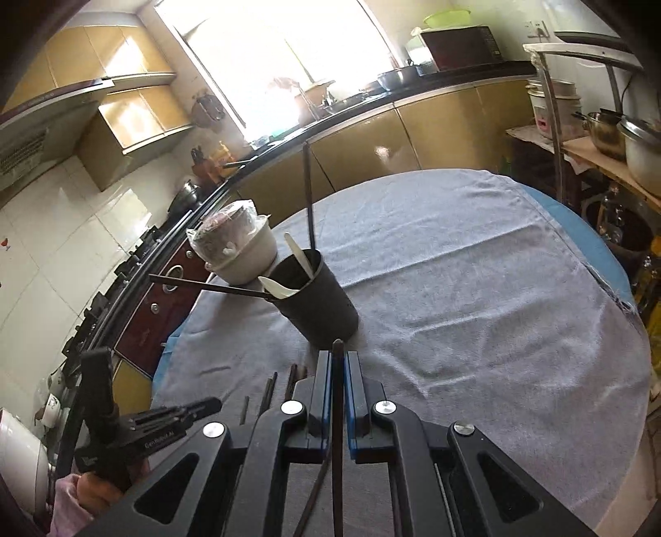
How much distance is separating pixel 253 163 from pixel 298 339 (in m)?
1.009

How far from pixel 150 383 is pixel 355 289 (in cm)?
54.8

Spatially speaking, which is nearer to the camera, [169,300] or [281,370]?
[281,370]

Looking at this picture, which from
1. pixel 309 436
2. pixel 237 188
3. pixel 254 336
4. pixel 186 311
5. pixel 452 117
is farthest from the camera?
pixel 237 188

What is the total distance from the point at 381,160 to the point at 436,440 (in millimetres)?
1169

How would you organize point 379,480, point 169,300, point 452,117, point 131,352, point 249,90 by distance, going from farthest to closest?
point 249,90 > point 452,117 > point 169,300 > point 131,352 > point 379,480

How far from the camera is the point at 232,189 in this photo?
1099 mm

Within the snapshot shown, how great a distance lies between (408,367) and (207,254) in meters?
0.449

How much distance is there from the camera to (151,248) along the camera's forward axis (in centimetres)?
80.1

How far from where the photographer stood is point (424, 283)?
1.016ft

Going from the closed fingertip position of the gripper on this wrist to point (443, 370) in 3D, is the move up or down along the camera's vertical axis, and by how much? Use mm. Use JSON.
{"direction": "down", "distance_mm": 40}

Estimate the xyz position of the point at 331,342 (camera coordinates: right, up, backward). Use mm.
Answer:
(-4, -61, -301)

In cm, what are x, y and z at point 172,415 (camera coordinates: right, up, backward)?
(-18.0, -13.7, -21.3)

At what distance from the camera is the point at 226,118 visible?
1292mm

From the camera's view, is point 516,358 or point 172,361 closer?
point 516,358

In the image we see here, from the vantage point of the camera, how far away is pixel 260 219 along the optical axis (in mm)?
523

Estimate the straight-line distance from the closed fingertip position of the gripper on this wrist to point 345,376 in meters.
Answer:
0.028

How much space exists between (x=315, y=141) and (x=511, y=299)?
1038mm

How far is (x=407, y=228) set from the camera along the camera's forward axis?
1.332ft

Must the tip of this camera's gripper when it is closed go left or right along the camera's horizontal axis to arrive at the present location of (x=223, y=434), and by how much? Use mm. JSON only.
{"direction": "left", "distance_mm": 35}

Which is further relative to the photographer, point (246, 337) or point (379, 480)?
point (246, 337)

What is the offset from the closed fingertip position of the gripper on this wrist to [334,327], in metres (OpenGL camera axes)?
(-0.002, -0.005, -0.161)

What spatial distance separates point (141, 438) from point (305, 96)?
1619 mm

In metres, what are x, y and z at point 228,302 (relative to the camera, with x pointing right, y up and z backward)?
(-0.239, -0.024, -0.534)

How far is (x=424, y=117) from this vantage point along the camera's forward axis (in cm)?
87.3

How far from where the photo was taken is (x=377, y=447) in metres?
0.067

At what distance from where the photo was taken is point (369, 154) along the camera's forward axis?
39.73 inches
